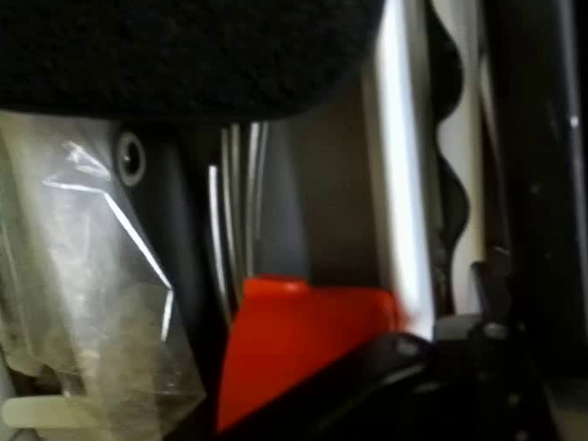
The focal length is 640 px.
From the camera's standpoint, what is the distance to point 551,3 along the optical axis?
105mm

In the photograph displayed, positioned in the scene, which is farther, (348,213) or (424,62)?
(348,213)

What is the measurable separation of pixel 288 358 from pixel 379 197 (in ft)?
0.19

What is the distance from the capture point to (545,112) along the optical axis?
4.33 inches

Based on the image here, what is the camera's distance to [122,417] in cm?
23.9

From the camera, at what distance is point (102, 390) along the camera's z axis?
0.773ft

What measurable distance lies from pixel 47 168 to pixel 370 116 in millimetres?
95

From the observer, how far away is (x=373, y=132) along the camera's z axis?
0.640ft

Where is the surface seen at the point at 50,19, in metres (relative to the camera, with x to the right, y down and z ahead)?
(-0.052, -0.044, 0.150)

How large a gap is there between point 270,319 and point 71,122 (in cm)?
8.0

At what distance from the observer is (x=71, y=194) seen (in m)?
0.20

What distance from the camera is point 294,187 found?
8.87 inches

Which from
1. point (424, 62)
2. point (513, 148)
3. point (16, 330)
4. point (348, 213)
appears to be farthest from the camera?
point (16, 330)

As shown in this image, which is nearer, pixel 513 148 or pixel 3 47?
pixel 513 148

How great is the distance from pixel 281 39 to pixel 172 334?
4.36 inches

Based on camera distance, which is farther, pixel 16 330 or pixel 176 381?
pixel 16 330

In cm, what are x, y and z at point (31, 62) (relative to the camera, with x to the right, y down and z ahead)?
(-5.8, -3.6, 15.5)

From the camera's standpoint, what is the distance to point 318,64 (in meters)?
0.14

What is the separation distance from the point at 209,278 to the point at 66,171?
0.06 meters

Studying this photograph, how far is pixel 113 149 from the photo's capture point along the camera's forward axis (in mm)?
212

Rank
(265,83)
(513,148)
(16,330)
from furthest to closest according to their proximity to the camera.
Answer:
(16,330) > (265,83) > (513,148)

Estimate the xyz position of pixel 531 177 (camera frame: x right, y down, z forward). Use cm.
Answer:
(4.4, -0.8, 11.5)
